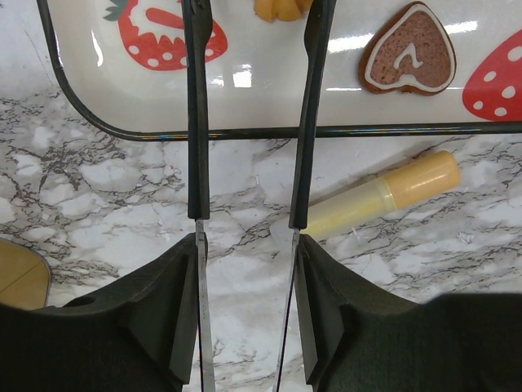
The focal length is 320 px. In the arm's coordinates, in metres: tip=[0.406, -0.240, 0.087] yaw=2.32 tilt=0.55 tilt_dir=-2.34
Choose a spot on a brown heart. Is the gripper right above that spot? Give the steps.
Brown heart: at (410, 50)
Going straight down, the gripper lands at: (256, 196)
Gap right in the picture ≈ 0.082 m
Gap up in the picture ≈ 0.086 m
Picture right, in the arm's axes = (cos(yaw), sin(yaw)) = (cos(2.32), sin(2.32)) = (-0.681, 0.732)
Picture up, in the arm's axes = (-sin(yaw), cos(yaw)) = (-0.732, -0.681)
Move = gap right × picture right + gap up × picture up = 0.082 × (-0.681, 0.732) + 0.086 × (-0.732, -0.681) = (-0.119, 0.001) m
Target = tip + move = (0.406, -0.240) + (-0.119, 0.001) = (0.287, -0.239) m
Length of the move = √((-0.119)² + 0.001²) = 0.119 m
Lined up (within 0.02 m)? 0.119 ≥ 0.02, so no
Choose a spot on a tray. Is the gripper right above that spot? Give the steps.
Tray: at (269, 89)
Going straight down, the gripper lands at: (256, 196)
Gap right in the picture ≈ 0.007 m
Gap up in the picture ≈ 0.067 m
Picture right, in the arm's axes = (cos(yaw), sin(yaw)) = (cos(2.32), sin(2.32)) = (-0.681, 0.732)
Picture up, in the arm's axes = (-sin(yaw), cos(yaw)) = (-0.732, -0.681)
Move = gap right × picture right + gap up × picture up = 0.007 × (-0.681, 0.732) + 0.067 × (-0.732, -0.681) = (-0.054, -0.041) m
Target = tip + move = (0.406, -0.240) + (-0.054, -0.041) = (0.352, -0.281) m
Length of the move = √((-0.054)² + (-0.041)²) = 0.068 m
Lined up (within 0.02 m)? 0.068 ≥ 0.02, so no
